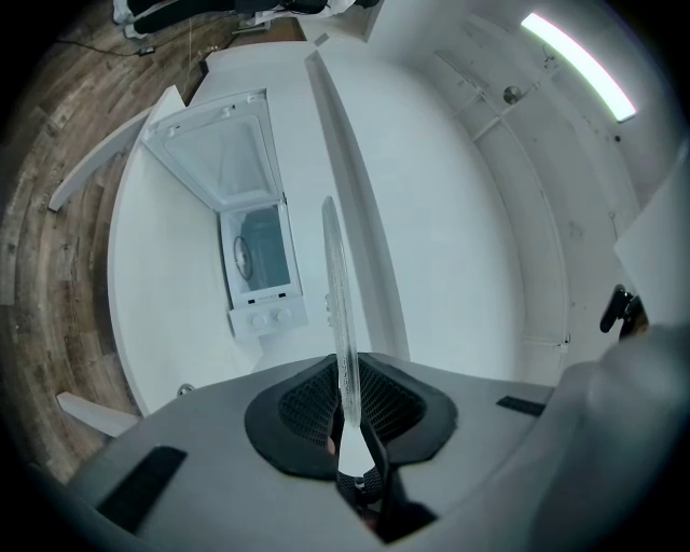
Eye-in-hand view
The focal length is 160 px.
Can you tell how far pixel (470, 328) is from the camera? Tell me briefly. Maybe 37.5 inches.
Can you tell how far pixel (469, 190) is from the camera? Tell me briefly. Maybe 43.7 inches.
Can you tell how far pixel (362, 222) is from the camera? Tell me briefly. Maybe 39.2 inches.
